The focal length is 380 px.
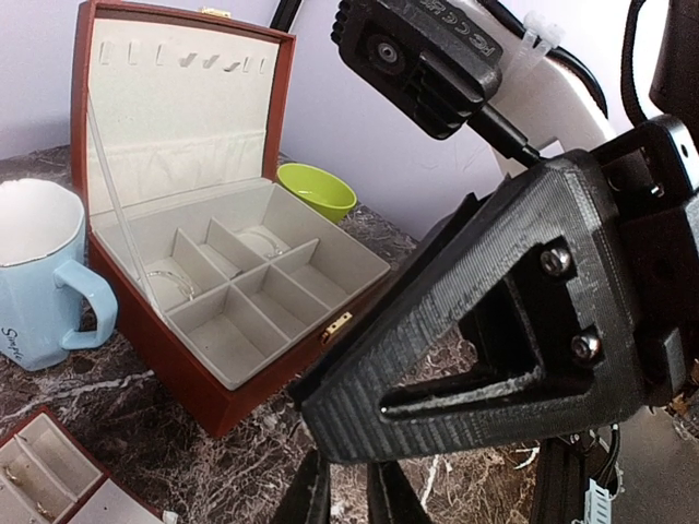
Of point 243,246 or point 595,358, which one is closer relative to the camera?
point 595,358

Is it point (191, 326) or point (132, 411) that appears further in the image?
point (191, 326)

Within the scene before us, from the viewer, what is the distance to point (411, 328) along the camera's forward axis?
7.2 centimetres

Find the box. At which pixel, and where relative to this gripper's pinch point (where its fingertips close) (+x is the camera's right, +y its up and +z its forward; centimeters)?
(218, 409), offset (-7.5, -3.4, 11.4)

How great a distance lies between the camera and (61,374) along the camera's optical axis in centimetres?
20.4

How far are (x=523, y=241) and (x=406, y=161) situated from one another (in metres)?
0.618

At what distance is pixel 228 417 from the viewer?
0.215 meters

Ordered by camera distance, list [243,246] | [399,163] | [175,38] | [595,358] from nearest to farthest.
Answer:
[595,358], [175,38], [243,246], [399,163]

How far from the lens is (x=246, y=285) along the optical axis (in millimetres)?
323

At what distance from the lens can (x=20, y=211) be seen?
0.572ft

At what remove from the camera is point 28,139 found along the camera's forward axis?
37.3 centimetres

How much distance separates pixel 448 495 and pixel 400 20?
0.315 meters

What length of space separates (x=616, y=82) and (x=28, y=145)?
2.827 ft

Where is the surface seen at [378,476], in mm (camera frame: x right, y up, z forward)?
(9, -48, 75)

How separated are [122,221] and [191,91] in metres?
0.151

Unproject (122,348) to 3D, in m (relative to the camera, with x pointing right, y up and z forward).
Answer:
(-0.163, -0.064, 0.246)

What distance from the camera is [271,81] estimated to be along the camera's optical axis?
372 millimetres

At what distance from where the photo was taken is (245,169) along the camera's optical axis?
15.58 inches
